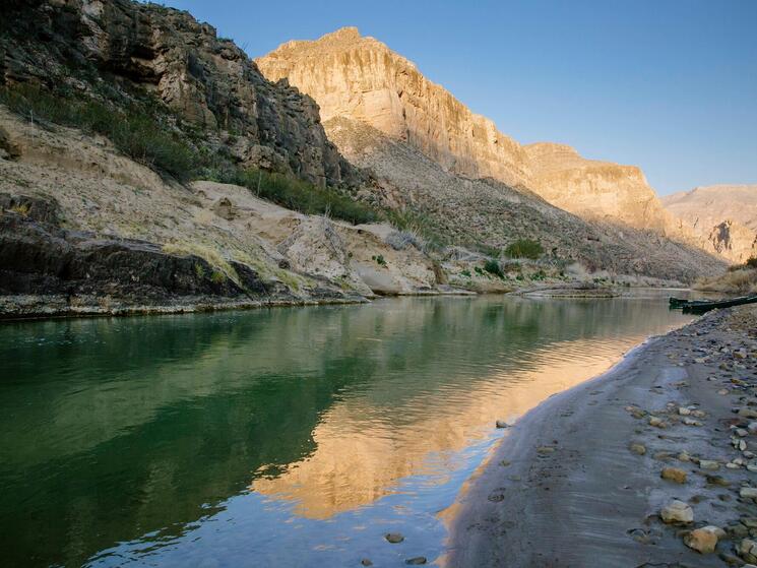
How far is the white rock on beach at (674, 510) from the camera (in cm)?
374.6
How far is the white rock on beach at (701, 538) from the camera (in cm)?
336.9
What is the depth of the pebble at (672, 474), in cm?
452.0
